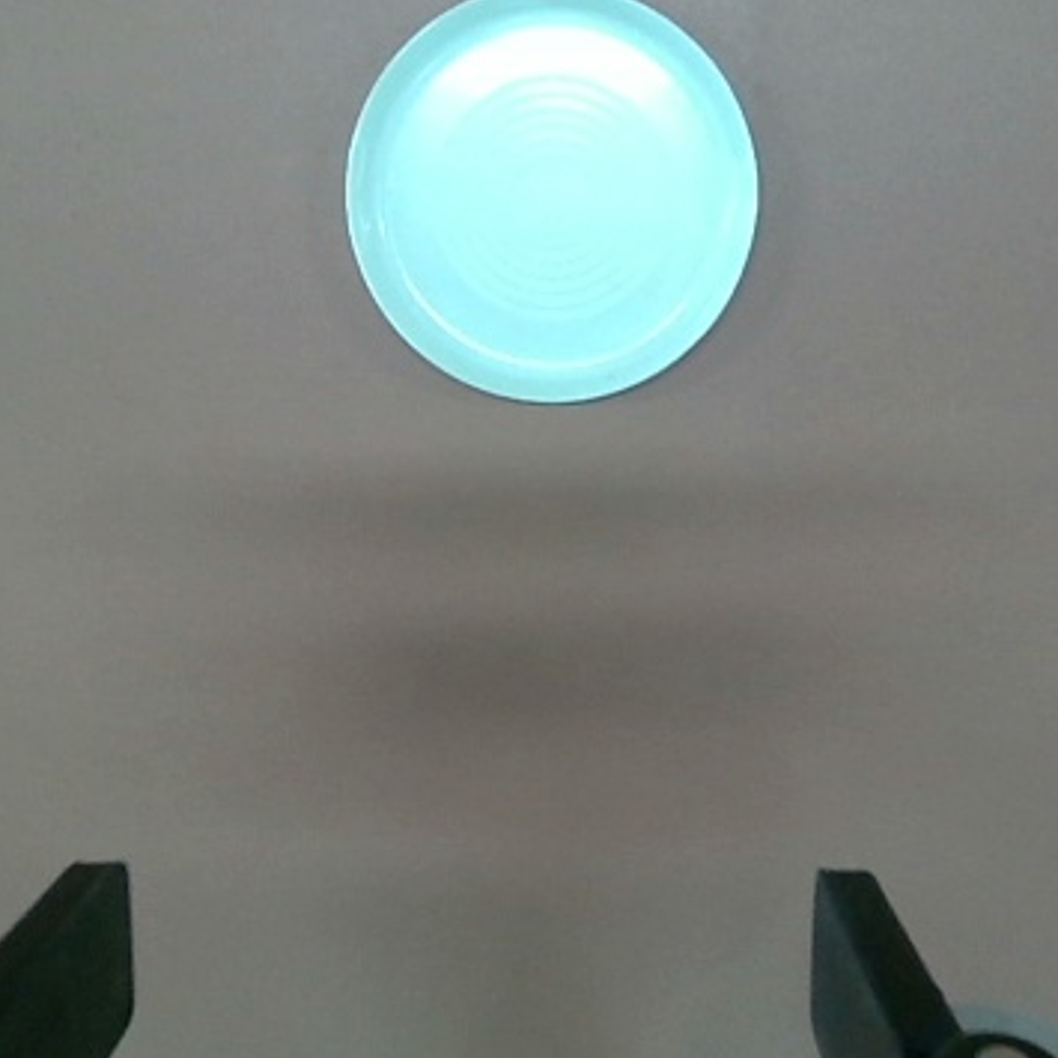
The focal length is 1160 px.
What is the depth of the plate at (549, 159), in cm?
52.9
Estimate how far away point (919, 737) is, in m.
0.584
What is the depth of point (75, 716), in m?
0.601
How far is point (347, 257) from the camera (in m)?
0.540
